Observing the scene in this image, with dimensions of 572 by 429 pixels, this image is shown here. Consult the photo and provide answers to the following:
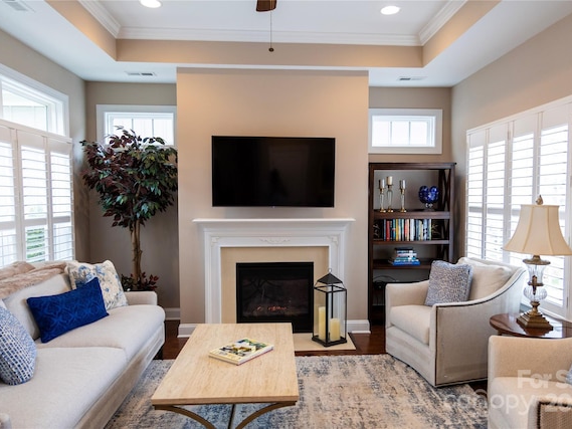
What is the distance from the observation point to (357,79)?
3955 millimetres

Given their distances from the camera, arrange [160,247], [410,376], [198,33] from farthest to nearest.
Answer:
[160,247] > [198,33] > [410,376]

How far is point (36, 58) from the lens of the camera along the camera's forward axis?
3.57m

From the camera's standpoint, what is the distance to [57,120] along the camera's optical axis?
13.1 ft

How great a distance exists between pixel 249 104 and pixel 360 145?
4.08 ft

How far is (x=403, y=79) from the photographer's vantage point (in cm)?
426

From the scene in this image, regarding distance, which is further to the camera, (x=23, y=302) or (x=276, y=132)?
(x=276, y=132)

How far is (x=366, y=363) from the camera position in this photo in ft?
10.6

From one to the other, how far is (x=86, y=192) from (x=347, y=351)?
133 inches

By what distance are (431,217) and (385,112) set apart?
55.2 inches

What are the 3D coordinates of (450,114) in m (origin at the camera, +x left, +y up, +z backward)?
(-2.02, 1.23, -4.55)

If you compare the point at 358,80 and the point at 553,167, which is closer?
the point at 553,167

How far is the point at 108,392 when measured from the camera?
224cm

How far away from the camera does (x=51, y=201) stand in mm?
3736

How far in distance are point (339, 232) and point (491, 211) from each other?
152 centimetres

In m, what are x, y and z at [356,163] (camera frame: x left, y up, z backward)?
(-0.76, 0.55, -4.02)

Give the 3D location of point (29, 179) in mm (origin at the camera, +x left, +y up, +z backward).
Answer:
(2262, 311, -3418)

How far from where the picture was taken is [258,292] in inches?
160

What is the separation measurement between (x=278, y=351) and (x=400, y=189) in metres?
2.59

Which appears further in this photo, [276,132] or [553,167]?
[276,132]

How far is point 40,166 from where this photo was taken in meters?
3.58

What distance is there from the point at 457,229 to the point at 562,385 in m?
2.57

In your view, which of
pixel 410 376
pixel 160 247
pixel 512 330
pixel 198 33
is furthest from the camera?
pixel 160 247
